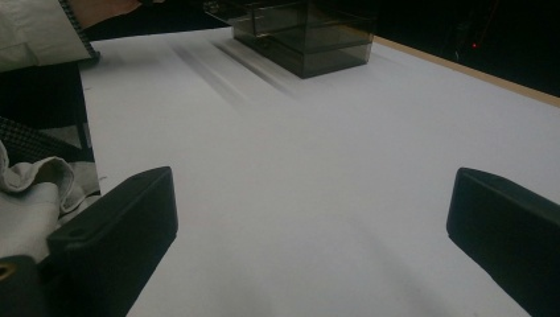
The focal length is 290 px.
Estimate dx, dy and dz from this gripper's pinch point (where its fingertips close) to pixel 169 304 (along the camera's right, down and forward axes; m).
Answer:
(-0.069, 0.073, 0.043)

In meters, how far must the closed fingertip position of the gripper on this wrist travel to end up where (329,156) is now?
0.162

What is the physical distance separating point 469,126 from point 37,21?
0.532 meters

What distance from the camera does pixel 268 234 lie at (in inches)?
7.71

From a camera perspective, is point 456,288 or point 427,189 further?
point 427,189

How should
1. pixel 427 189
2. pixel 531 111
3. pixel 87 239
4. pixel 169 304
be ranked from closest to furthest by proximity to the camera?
pixel 87 239 → pixel 169 304 → pixel 427 189 → pixel 531 111

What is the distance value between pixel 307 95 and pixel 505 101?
0.884ft

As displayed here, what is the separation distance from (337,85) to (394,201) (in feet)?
0.734

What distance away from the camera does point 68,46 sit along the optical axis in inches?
14.89

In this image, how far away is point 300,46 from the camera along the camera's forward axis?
1.281 ft

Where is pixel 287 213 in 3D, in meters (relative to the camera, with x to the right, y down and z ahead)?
(0.006, 0.041, 0.212)

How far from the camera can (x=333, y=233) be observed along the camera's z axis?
19.9cm

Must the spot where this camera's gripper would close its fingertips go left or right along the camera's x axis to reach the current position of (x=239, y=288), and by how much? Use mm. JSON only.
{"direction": "left", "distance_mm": 32}

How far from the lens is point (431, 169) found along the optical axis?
260 mm

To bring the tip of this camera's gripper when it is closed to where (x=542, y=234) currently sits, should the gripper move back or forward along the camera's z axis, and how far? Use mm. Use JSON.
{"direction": "back", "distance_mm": 50}

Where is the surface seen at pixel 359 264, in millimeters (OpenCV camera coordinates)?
(50, 67, 180)

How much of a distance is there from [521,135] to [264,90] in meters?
0.299

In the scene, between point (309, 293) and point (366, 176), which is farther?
point (366, 176)

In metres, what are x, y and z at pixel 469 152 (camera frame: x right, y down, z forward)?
(0.189, -0.006, 0.284)

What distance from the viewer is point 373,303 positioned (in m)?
0.161

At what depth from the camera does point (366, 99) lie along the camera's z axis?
0.371m

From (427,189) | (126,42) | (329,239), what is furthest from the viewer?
(126,42)

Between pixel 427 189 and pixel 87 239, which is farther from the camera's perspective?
pixel 427 189

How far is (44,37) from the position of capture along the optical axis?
0.361 m

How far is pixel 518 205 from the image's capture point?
0.221 feet

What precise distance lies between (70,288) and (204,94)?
0.329 meters

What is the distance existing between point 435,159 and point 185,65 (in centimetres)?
36.2
